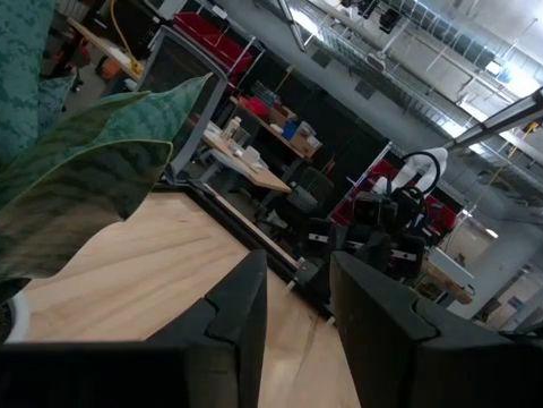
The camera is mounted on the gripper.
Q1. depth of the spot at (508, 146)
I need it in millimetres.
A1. 4740mm.

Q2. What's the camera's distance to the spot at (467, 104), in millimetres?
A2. 4222mm.

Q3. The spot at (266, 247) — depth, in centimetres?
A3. 85.3cm.

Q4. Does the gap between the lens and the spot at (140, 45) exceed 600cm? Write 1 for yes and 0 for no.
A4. 0

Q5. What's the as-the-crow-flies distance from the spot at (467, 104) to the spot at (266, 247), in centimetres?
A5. 424.4cm.

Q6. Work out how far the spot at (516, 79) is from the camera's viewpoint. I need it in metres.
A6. 3.621m.

